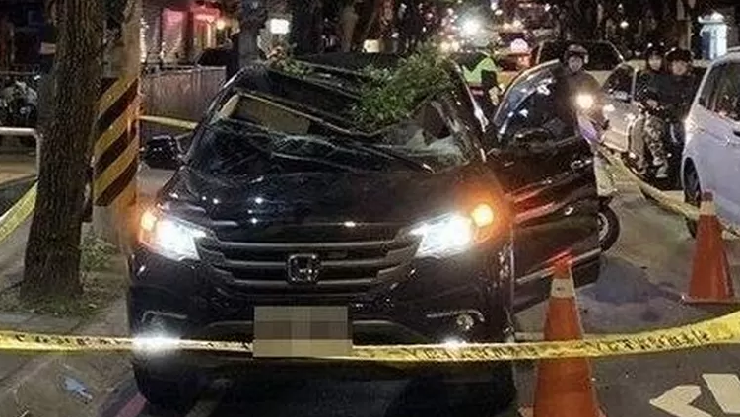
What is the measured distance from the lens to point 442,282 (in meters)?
6.58

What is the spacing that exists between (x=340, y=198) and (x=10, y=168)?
10579mm

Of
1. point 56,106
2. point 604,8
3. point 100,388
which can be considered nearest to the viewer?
point 100,388

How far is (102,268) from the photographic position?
10.8 metres

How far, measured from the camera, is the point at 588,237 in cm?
930

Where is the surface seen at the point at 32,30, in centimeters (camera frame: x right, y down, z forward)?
(-538, -284, 2265)

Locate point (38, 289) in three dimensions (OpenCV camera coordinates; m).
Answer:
(-2.16, 0.53, 9.28)

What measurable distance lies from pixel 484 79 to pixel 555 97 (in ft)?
19.9

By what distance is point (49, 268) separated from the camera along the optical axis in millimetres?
9292

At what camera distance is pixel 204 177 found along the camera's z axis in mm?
7354

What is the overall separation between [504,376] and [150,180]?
32.1 ft

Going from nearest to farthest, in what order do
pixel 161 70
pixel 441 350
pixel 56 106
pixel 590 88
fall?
pixel 441 350
pixel 56 106
pixel 590 88
pixel 161 70

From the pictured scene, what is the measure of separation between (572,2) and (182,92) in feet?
180

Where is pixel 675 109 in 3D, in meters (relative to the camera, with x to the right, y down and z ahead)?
(3.60, -1.16, 16.90)

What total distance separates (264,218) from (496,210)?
3.82ft

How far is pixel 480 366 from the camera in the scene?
6828 millimetres

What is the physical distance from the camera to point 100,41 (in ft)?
30.9

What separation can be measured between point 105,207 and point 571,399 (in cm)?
547

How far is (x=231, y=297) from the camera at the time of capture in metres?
6.59

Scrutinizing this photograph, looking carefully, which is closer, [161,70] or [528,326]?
[528,326]

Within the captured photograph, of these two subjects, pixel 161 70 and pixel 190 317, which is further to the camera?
pixel 161 70

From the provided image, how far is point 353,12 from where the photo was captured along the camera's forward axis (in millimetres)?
36514

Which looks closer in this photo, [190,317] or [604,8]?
[190,317]
